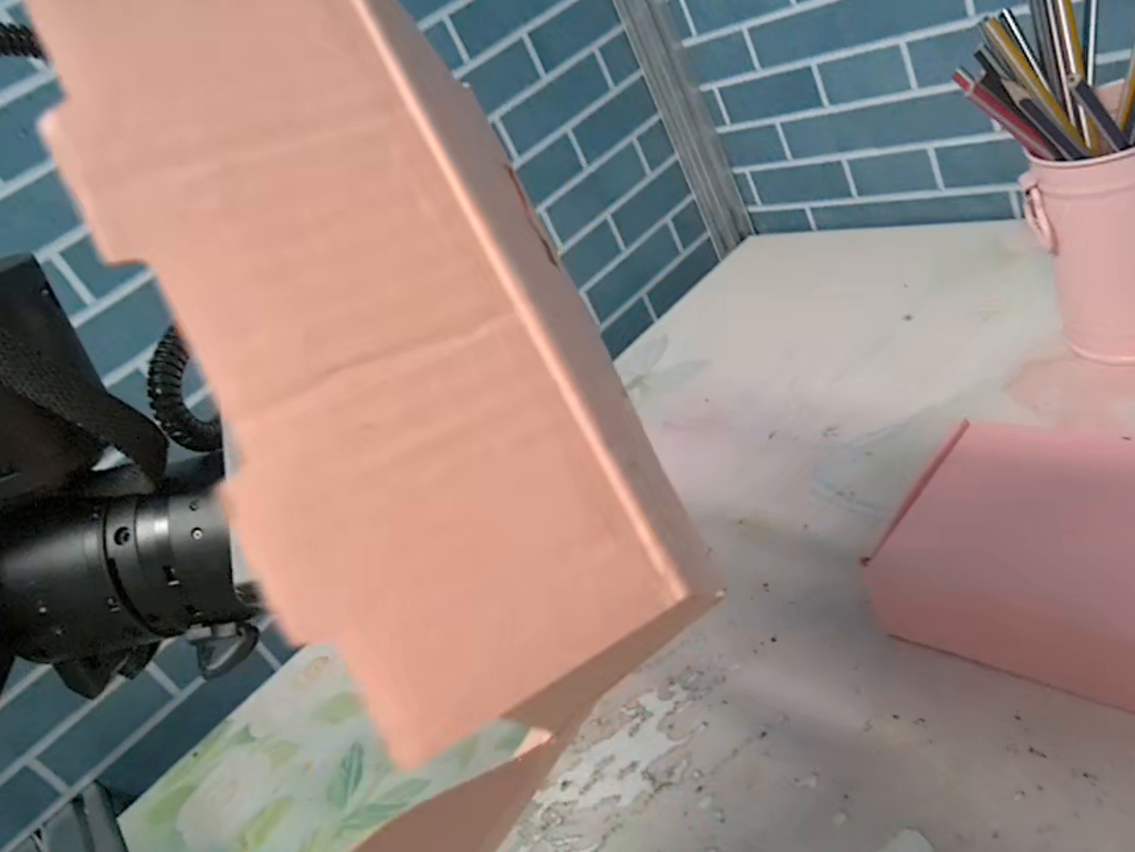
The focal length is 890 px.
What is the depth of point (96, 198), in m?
0.099
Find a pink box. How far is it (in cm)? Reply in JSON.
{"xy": [1094, 563], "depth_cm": 35.4}
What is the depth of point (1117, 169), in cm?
43.8
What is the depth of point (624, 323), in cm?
90.4
